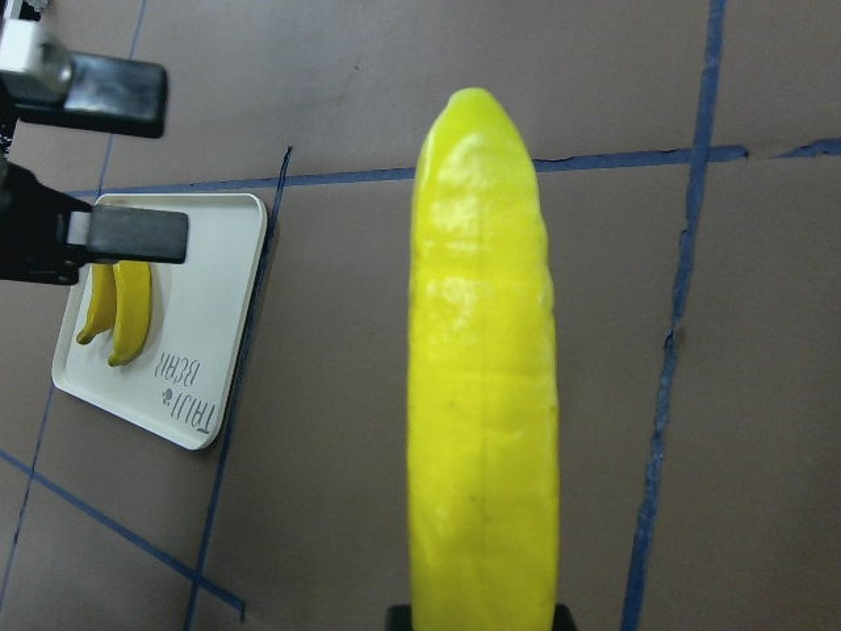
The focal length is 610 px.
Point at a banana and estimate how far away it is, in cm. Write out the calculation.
Pixel: (482, 391)
Edge pixels: (409, 359), (555, 359)
Apparent size = 555 - 409 = 146 px
Real size ~ 3.2 cm
Depth = focal length * real size / apparent size = 610 * 3.2 / 146 = 13.4 cm
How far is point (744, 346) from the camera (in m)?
0.343
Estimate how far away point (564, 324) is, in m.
0.410
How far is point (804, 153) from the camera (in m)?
0.343
